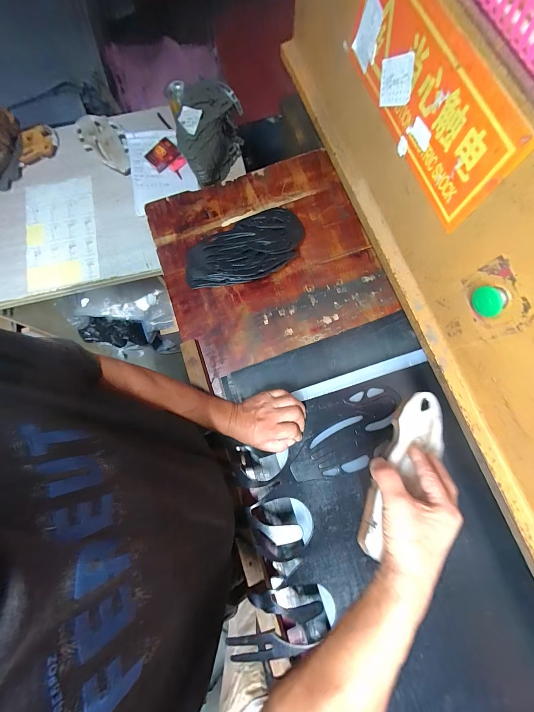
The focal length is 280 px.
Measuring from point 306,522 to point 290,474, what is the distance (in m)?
0.08

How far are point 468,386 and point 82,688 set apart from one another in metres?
0.54

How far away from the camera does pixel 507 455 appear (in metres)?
0.40

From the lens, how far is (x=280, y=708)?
0.25 meters

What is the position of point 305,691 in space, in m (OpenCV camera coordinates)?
(0.036, 0.308, 0.253)

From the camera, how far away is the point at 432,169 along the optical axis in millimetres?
368

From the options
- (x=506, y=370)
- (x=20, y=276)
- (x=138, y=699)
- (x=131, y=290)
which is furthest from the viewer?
(x=131, y=290)

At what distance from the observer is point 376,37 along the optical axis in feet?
1.24

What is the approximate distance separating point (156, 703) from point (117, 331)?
118.4cm

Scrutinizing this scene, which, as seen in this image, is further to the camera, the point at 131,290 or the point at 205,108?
the point at 131,290

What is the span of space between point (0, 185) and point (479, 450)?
140.2cm

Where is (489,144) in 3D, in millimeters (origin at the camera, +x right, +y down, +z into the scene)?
(233, -221, 289)

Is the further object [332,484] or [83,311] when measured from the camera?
[83,311]

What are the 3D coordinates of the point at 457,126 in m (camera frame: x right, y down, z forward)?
(0.218, -0.262, 0.316)

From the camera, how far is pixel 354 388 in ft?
1.70

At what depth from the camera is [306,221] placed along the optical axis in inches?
24.56

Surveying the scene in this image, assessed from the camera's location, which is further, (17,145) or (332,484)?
(17,145)

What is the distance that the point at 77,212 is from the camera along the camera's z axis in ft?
2.68

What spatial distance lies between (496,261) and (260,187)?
19.72 inches

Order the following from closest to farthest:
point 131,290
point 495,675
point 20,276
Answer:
point 495,675, point 20,276, point 131,290

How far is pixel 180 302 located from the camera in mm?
598

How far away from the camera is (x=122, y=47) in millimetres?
1445

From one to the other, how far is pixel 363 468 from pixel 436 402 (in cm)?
16.7
